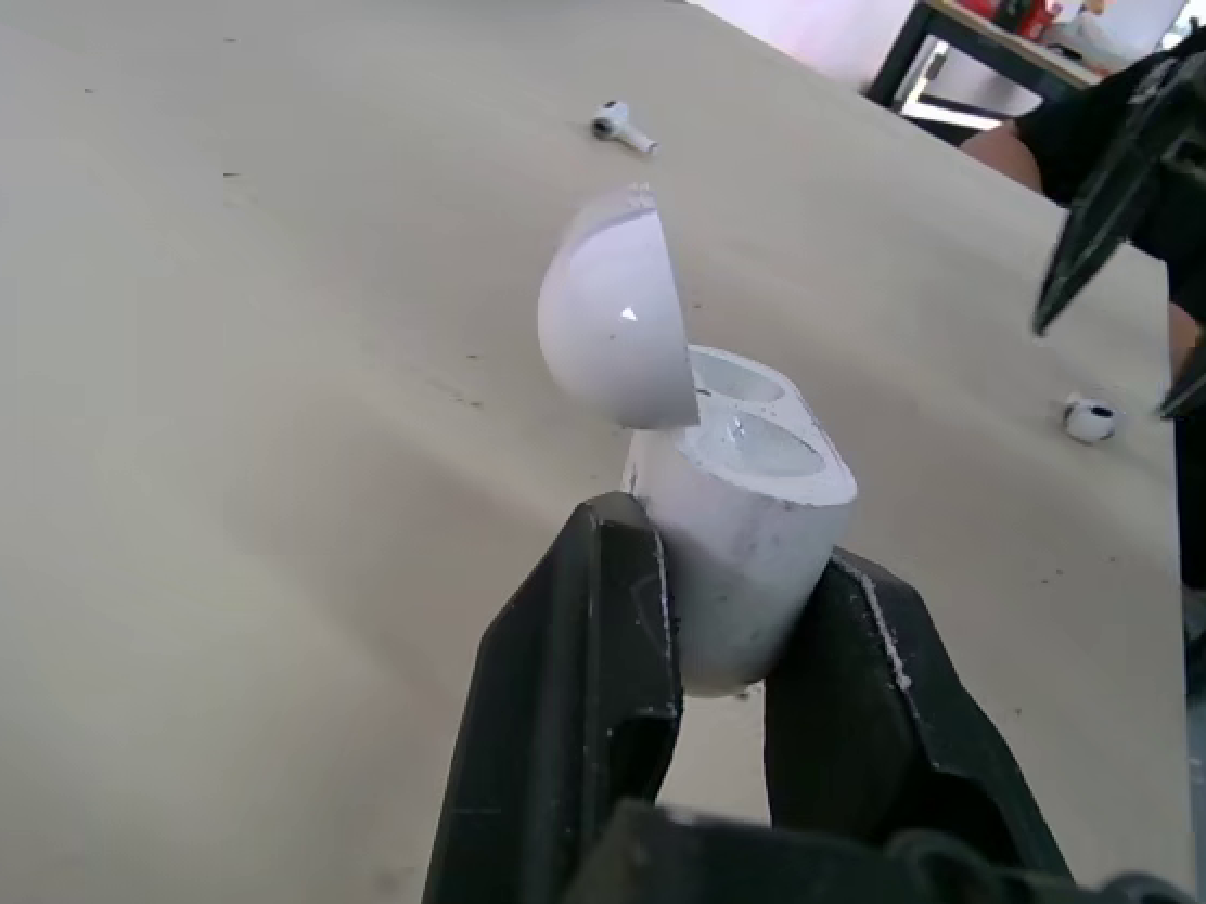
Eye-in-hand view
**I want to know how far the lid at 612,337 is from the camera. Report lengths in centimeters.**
7.6 cm

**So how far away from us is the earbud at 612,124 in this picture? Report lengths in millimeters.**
336 mm

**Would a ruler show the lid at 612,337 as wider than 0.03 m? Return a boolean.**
false

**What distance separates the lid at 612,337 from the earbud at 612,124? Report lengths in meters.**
0.295 m

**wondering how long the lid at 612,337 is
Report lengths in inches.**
0.8 in

